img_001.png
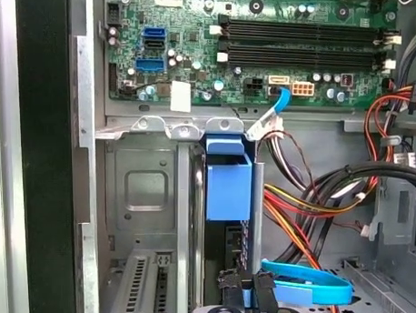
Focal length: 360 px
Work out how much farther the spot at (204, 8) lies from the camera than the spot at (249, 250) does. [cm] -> 11.0 centimeters.
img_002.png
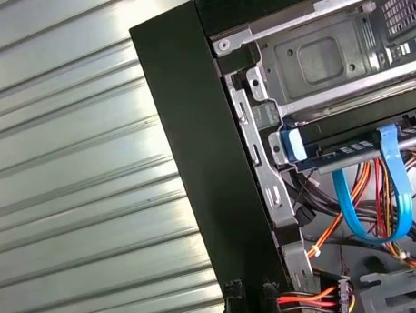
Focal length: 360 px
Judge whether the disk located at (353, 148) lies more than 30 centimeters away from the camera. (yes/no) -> No
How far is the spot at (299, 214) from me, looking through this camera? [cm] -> The spot at (299, 214) sits about 28.6 centimeters away.
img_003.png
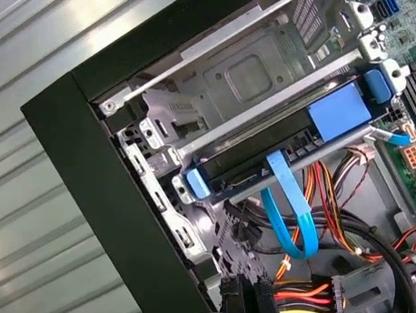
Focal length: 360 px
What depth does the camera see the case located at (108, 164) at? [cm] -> It's roughly 18.8 centimeters from the lens.
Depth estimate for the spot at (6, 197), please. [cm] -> Roughly 39.5 centimeters from the viewpoint.
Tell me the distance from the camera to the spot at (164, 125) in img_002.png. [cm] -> 18.2 centimeters or so.
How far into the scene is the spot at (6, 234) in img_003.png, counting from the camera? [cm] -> 40.2 centimeters.
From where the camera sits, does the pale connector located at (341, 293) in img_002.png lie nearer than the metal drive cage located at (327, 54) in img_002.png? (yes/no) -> Yes
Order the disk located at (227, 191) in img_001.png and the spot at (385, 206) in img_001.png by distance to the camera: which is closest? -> That would be the disk located at (227, 191) in img_001.png.
